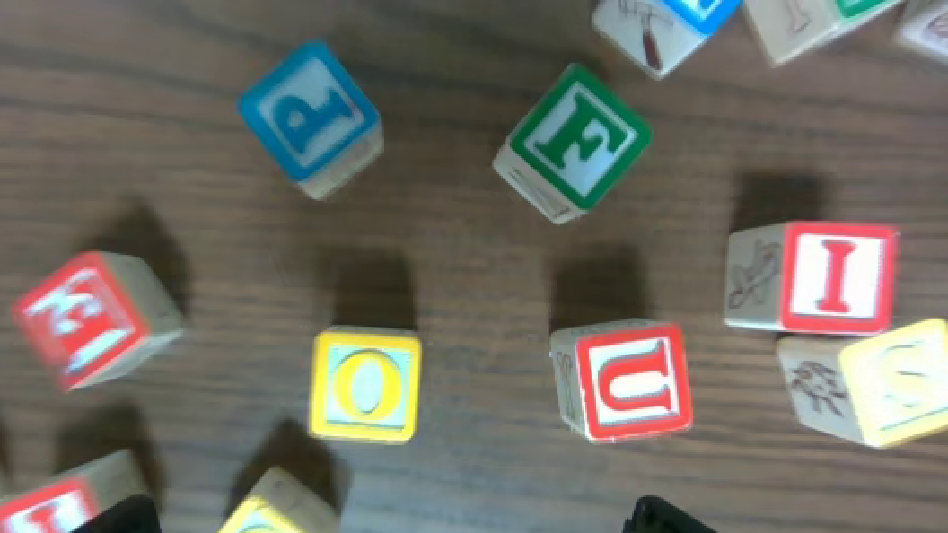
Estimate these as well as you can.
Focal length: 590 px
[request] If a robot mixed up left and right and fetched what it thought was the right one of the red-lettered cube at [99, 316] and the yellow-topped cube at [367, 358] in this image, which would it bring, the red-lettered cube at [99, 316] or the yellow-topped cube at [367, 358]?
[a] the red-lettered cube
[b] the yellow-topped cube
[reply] a
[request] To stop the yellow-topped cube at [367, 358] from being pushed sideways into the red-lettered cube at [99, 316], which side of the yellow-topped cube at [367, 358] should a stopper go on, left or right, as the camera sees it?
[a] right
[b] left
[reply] b
